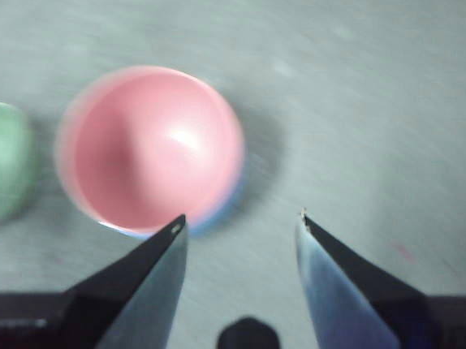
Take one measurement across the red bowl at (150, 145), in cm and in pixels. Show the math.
Real size ~ 15.3 cm
Edge pixels: (126, 231), (174, 70)
Size in pixels = sqrt((174 - 126)**2 + (231 - 70)**2) = 168 px
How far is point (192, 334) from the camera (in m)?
0.33
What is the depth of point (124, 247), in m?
0.38
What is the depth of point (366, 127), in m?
0.39
